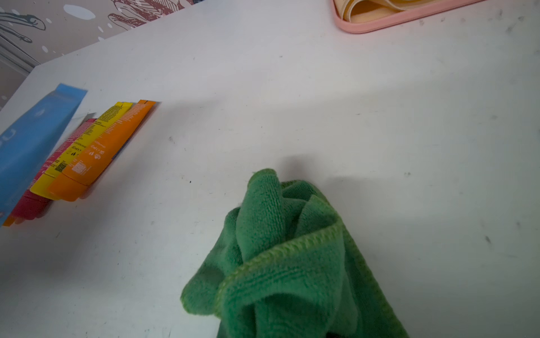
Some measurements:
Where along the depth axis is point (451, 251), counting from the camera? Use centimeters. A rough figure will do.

11

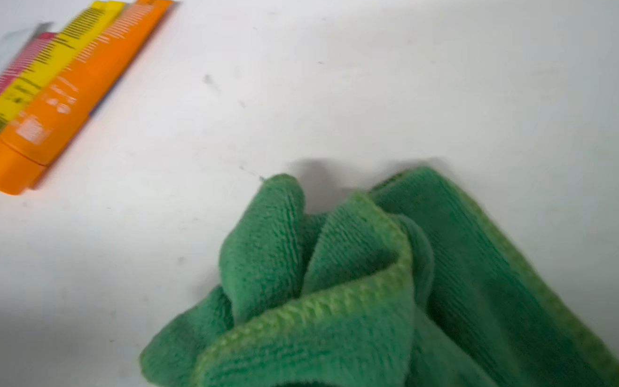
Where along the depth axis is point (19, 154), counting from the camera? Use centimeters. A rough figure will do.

14

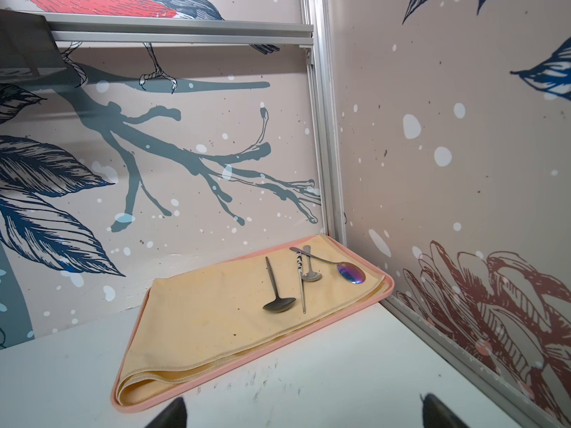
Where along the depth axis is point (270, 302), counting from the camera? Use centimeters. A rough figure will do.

37

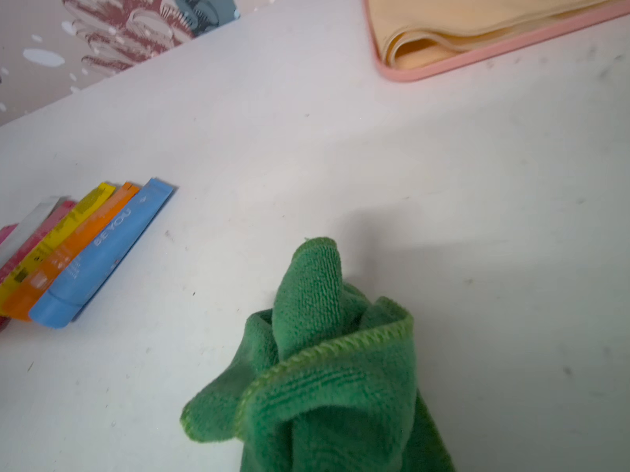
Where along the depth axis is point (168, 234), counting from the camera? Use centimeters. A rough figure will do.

22

